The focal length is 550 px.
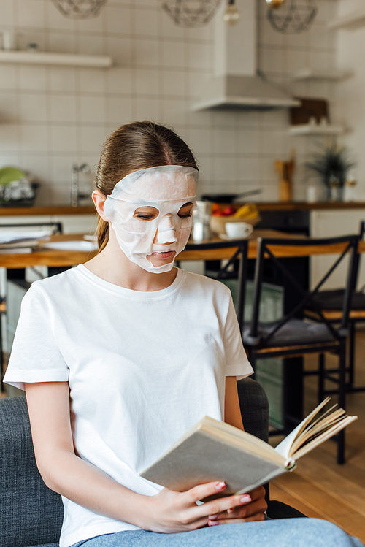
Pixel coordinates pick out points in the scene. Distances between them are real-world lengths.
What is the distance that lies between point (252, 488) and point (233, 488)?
0.04m

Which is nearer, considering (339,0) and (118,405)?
(118,405)

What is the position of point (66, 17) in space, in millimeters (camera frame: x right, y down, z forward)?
(-907, -1989, 4297)

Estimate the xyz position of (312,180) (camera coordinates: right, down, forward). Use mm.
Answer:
(1206, -863, 5137)

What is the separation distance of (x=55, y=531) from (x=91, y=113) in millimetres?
3866

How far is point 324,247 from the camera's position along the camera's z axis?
2.27 meters

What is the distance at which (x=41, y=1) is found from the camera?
4.21 meters

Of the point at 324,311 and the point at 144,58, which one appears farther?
the point at 144,58

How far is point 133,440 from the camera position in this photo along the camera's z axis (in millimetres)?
899

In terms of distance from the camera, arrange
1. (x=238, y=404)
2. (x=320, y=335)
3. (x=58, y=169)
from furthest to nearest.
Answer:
(x=58, y=169) → (x=320, y=335) → (x=238, y=404)

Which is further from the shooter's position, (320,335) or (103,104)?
(103,104)

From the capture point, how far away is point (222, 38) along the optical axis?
4559mm

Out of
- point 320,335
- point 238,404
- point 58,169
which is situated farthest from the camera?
point 58,169

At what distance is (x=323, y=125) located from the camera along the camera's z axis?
4906 mm

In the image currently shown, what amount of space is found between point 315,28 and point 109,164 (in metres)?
4.69

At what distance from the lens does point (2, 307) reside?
9.25 feet

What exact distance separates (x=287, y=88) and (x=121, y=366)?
4.60 meters

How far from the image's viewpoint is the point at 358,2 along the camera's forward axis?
190 inches

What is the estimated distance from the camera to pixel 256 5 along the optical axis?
471 cm

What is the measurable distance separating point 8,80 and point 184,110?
1.44 metres

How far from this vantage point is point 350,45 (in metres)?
5.01

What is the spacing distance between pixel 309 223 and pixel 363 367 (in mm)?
1347

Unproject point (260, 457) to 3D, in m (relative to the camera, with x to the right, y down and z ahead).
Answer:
(0.10, 0.24, 0.71)
